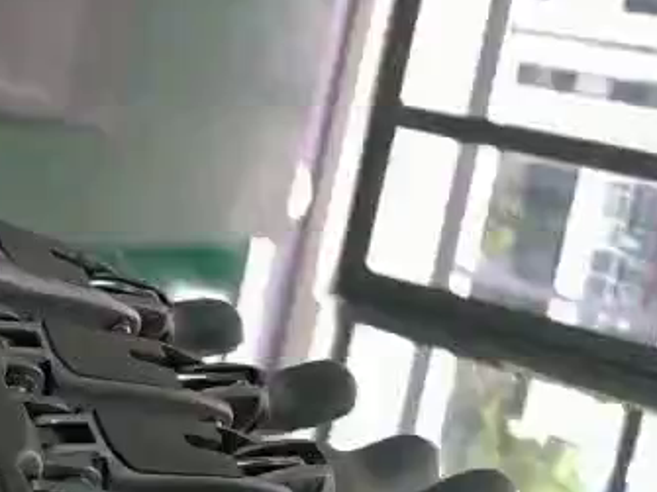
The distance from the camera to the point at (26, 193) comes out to eighteen inches.
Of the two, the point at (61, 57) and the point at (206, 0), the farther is the point at (206, 0).
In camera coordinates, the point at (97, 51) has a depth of nineteen inches.
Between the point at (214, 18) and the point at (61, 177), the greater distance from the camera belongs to the point at (214, 18).
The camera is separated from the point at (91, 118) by nineteen inches.
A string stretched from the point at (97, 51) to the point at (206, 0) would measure four inches.
